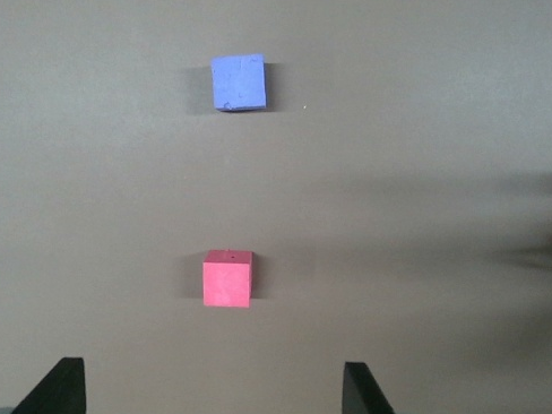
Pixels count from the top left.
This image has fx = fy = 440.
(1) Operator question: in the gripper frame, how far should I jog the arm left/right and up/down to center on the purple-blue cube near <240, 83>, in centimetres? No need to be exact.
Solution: It's 1 cm right and 19 cm up in the gripper's frame.
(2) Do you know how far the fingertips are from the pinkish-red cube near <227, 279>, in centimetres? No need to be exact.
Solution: Roughly 40 cm.
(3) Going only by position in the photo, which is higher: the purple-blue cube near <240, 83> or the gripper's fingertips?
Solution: The purple-blue cube near <240, 83> is higher in the photo.
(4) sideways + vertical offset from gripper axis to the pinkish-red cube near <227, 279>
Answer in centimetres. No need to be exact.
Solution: To center the pinkish-red cube near <227, 279> on the tool axis, the gripper moves 1 cm left and 5 cm down.
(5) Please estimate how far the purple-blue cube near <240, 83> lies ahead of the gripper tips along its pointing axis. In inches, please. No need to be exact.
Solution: Close to 14 in.
